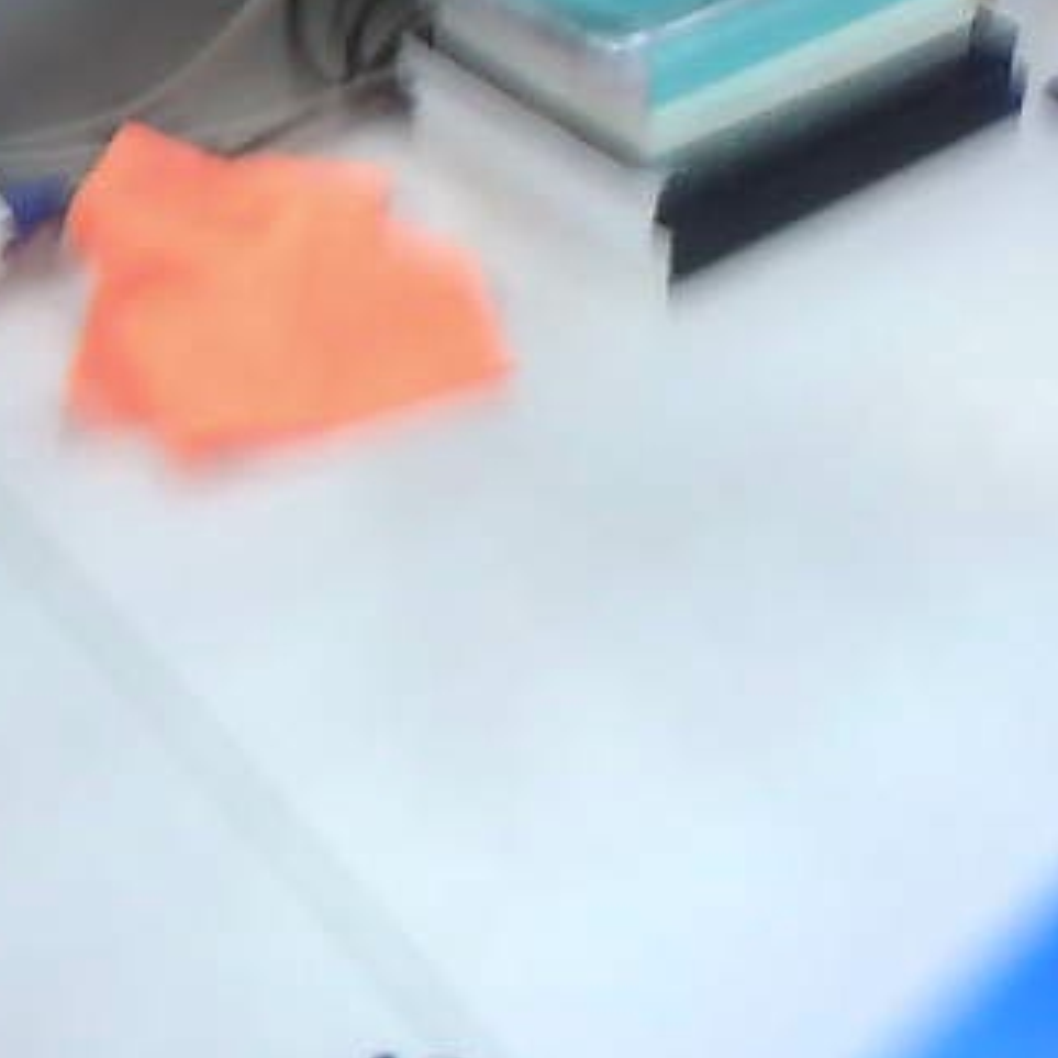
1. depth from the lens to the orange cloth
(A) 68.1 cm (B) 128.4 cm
(A) 68.1 cm
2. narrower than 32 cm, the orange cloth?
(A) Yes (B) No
(A) Yes
